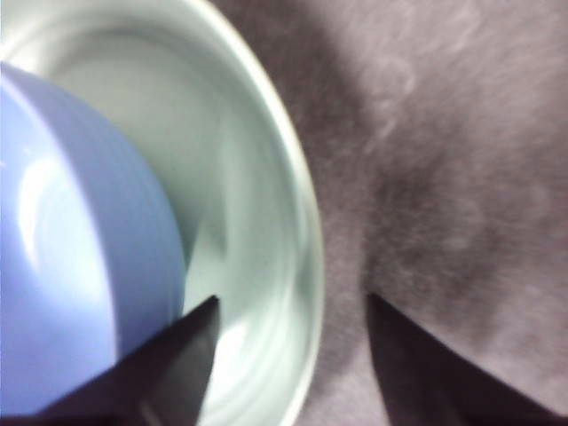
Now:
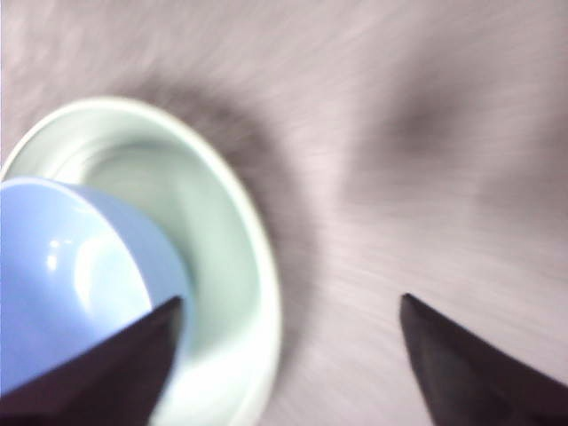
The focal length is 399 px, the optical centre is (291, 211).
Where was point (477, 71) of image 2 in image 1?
out of view
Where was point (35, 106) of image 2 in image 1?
out of view
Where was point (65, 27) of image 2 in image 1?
out of view
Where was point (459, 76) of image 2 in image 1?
out of view
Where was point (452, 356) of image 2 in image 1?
on the gripper
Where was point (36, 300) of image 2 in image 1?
out of view
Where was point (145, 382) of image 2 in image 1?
on the gripper
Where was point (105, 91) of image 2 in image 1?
out of view
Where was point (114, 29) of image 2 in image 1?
out of view
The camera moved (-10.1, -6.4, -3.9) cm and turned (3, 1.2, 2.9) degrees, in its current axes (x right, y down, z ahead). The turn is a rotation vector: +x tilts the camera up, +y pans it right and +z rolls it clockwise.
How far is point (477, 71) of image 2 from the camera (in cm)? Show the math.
In image 1: out of view, so can't triangulate
Estimated depth ≈ 16.8 cm
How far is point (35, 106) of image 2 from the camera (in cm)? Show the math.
In image 1: out of view, so can't triangulate
Estimated depth ≈ 26.0 cm
